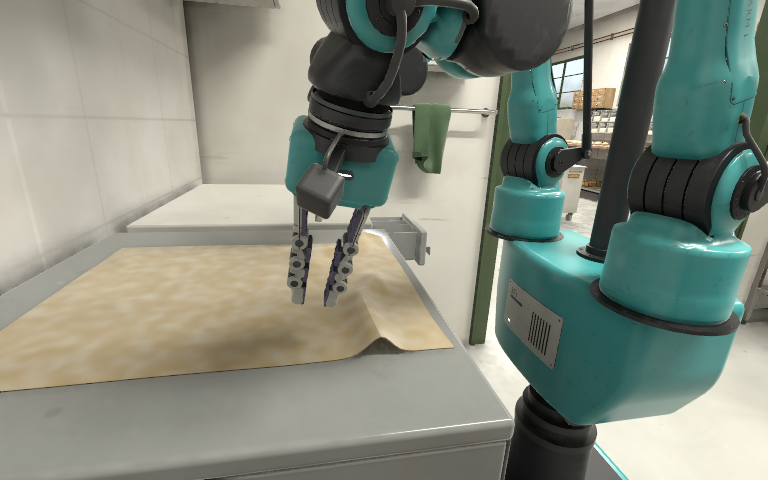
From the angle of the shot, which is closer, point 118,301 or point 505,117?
point 118,301

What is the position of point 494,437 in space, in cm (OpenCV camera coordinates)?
(9.2, 16.4, 30.7)

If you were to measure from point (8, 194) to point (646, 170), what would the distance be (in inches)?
34.73

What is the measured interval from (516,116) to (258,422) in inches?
27.72

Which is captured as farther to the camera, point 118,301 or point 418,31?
point 118,301

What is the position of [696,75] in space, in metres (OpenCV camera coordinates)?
(0.335, -0.176, 0.395)

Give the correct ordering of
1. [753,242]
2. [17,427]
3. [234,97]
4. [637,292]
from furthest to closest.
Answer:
[753,242], [234,97], [637,292], [17,427]

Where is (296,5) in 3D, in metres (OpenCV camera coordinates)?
(-0.321, -0.860, 1.353)

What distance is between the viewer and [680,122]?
1.373ft

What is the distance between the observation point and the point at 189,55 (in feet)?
4.39

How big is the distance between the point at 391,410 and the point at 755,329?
2935 millimetres

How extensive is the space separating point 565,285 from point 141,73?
112.0cm

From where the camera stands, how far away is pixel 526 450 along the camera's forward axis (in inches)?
30.79

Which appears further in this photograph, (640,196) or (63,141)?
(63,141)

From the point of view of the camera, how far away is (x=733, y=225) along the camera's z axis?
0.44 meters

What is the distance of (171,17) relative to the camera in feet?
3.87

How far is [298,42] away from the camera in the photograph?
138.9 centimetres

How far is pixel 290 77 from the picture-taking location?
1419 millimetres

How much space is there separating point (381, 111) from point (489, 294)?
1.72 metres

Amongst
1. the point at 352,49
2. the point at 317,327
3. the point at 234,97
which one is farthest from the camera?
the point at 234,97

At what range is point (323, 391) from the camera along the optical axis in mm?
331

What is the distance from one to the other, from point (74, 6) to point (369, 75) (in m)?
0.80

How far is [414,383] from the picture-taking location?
13.63 inches
